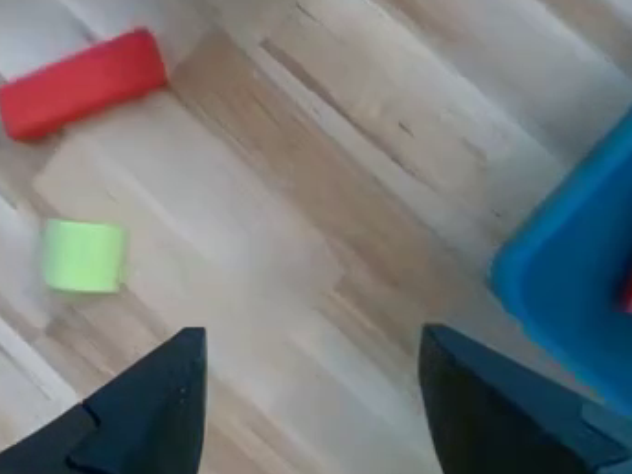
(1) With y pointing up, when moving the mouse from the yellow-green block at (81,245) to the deep red block at (114,72), is the vertical offset positive or negative?
[A] negative
[B] positive
Solution: [B]
(2) Between saying the yellow-green block at (81,245) is on the photo's right and saying it is on the photo's left, which is accurate, the second or the first?
[A] the first
[B] the second
Solution: [B]
